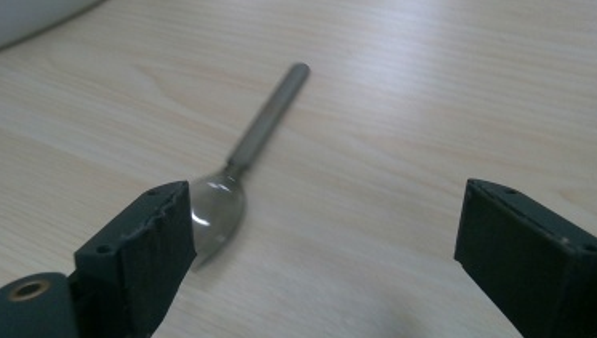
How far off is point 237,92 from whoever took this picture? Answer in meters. 0.195
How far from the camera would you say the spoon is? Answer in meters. 0.152
